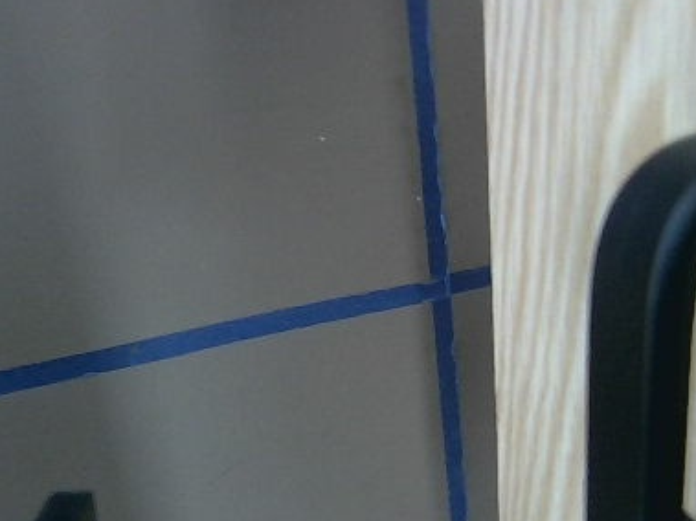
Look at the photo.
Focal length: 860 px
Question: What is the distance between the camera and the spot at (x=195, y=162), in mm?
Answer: 330mm.

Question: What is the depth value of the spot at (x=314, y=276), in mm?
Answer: 358mm.

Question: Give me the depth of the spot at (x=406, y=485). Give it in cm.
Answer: 39.5cm.

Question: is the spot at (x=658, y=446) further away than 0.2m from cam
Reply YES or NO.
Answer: NO.

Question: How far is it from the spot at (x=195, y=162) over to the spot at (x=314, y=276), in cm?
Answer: 6.9cm.

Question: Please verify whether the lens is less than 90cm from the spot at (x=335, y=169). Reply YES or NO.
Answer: YES.

